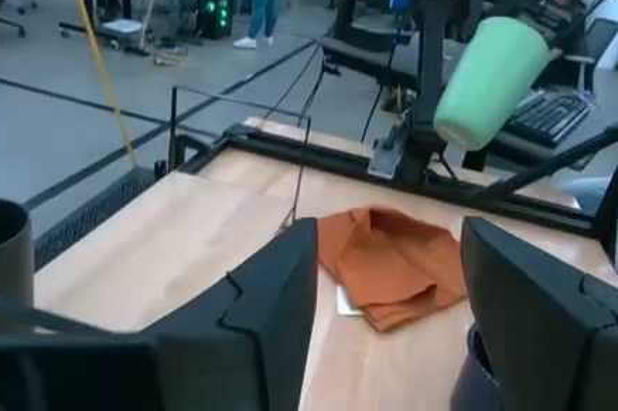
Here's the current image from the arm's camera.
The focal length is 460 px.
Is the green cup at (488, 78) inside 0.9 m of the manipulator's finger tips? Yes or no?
Yes.

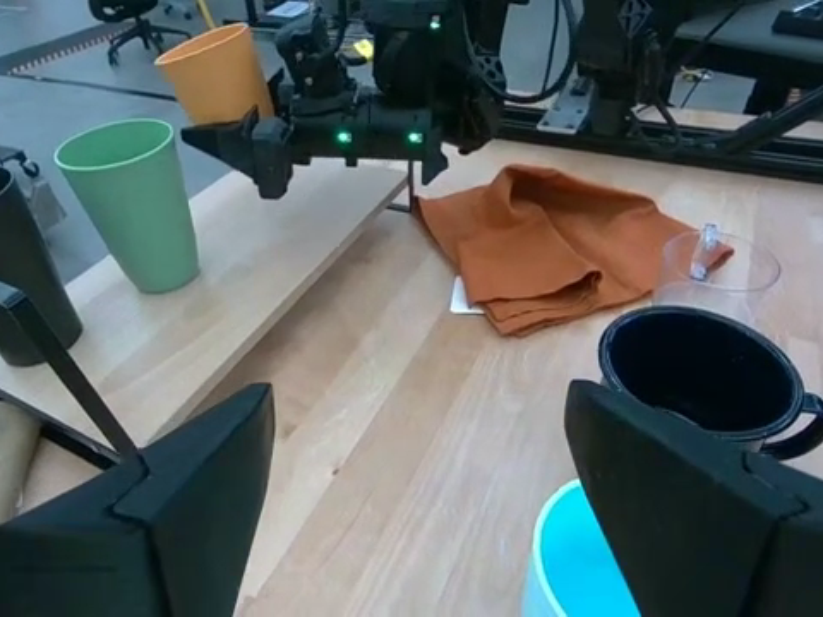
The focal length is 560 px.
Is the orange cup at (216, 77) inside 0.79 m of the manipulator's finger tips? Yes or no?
Yes.

